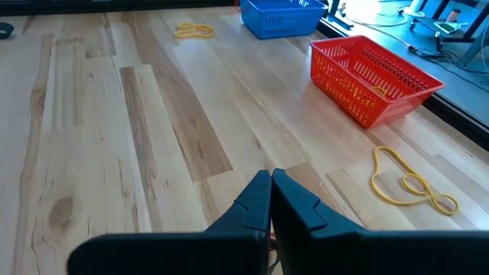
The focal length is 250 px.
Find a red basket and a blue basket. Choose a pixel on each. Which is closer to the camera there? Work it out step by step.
Red basket: at (352, 86), depth ≈ 31.5 cm
Blue basket: at (276, 18), depth ≈ 45.5 cm
Depths: 31.5 < 45.5
Answer: red basket
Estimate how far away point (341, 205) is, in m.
0.24
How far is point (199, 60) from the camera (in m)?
0.40
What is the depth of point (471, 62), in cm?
258.1
